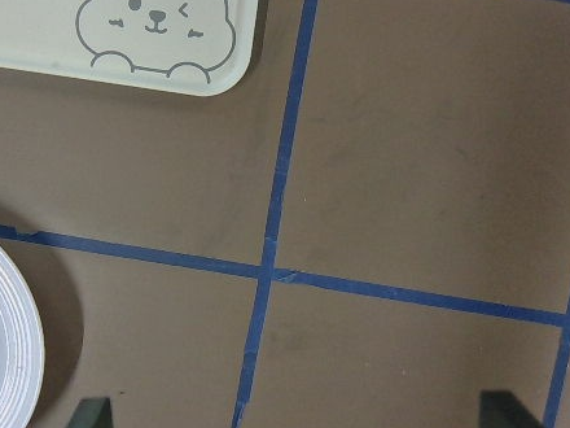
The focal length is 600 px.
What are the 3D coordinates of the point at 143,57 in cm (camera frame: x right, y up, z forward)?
(-10.4, 11.4, 42.9)

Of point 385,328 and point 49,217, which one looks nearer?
point 49,217

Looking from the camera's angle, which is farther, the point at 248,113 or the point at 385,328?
the point at 385,328

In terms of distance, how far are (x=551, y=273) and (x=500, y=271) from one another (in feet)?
0.128

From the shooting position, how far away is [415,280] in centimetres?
46.6

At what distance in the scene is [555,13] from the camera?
1.465ft

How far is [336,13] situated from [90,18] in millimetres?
180

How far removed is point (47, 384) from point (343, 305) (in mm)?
235

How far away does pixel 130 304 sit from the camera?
0.453 meters

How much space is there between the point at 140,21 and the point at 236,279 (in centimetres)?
20.4

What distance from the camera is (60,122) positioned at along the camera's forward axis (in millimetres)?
432

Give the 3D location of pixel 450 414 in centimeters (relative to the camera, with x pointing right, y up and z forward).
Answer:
(12.8, -15.6, 48.1)

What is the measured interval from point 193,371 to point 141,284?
7.8cm

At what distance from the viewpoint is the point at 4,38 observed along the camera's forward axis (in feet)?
1.378

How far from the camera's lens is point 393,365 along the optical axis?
1.552 feet

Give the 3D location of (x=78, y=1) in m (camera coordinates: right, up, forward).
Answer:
(-0.150, 0.154, 0.421)

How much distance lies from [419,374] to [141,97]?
0.298 m

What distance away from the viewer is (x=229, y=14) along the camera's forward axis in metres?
0.429

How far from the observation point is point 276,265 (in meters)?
0.457

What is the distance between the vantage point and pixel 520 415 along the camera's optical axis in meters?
0.137
